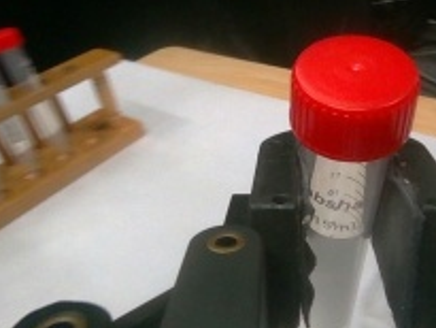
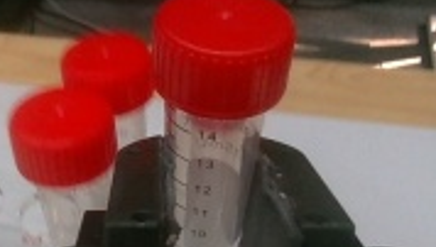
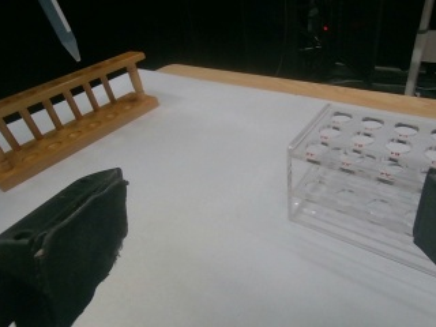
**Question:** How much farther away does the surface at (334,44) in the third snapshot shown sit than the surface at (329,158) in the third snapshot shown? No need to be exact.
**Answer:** around 177 cm

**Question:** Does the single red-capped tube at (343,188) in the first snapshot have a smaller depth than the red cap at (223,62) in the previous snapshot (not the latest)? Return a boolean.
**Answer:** false

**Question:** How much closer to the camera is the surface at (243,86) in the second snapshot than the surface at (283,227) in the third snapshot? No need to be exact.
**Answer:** 18 cm

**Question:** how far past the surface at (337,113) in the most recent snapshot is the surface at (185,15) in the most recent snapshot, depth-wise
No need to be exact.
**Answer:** around 130 cm

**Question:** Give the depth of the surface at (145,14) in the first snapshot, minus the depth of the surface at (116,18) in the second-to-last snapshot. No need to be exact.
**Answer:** -24 cm

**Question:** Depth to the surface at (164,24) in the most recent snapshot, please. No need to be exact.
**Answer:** around 155 cm

